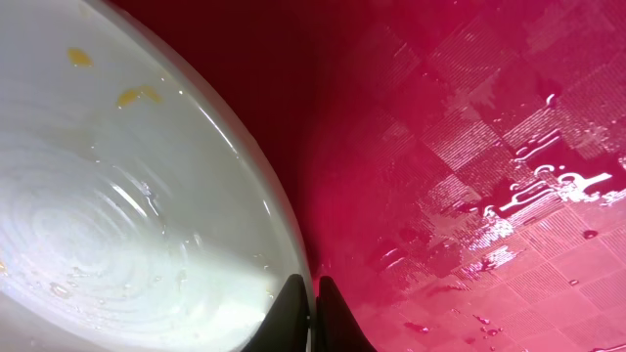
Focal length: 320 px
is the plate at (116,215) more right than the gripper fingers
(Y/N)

N.

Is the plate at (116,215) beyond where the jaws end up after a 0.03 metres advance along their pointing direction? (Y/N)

N.

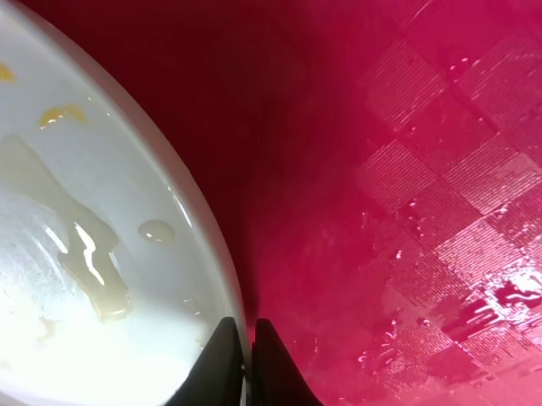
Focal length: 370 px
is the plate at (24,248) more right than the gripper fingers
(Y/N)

N.

